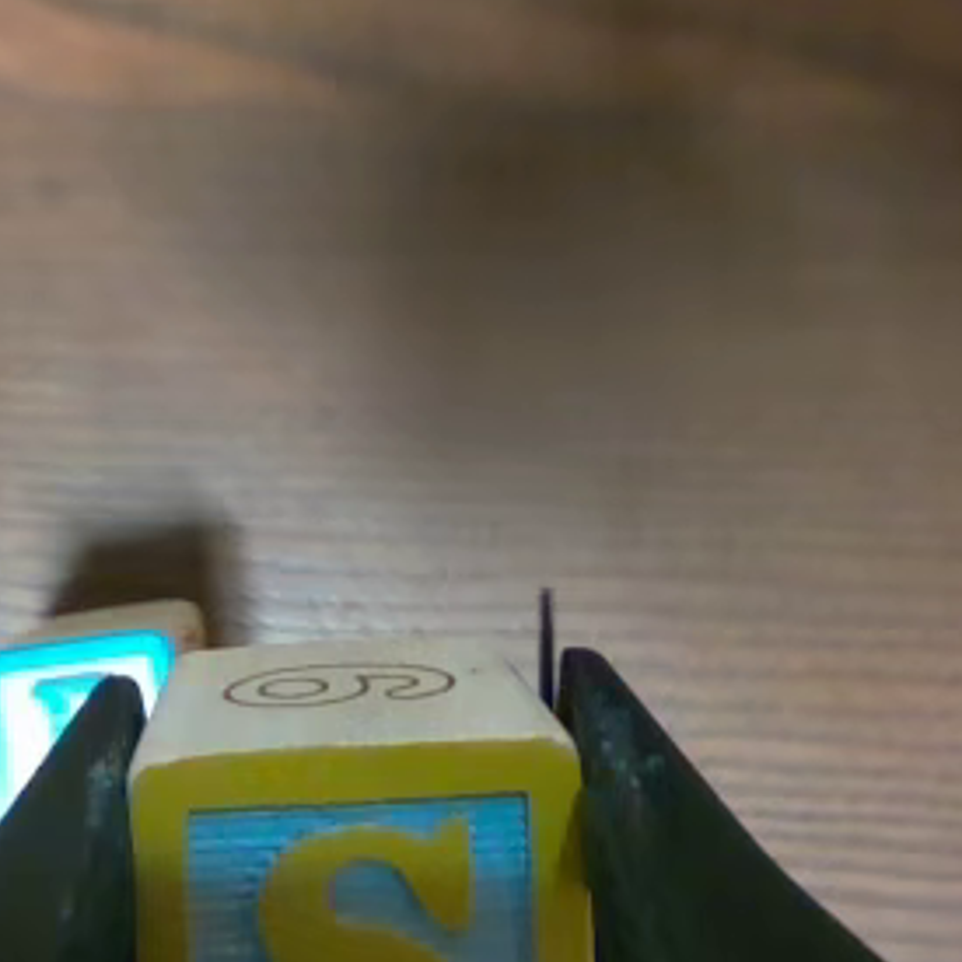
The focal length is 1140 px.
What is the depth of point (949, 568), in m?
0.19
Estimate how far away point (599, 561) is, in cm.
19.7
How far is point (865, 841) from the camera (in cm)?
19.2
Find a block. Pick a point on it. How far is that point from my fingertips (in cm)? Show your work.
Where the fingertips would meet: pixel (322, 776), depth ~ 9.5 cm
Block: pixel (355, 767), depth ~ 7.3 cm
Ahead = object depth - fingertip depth = 7.3 - 9.5 = -2.2 cm
Right of the fingertips ~ 0.2 cm
Down from the fingertips ~ -0.8 cm
Distance = sqrt(ahead**2 + right**2 + down**2) = sqrt((-2.2)**2 + 0.2**2 + (-0.8)**2) = 2.3 cm
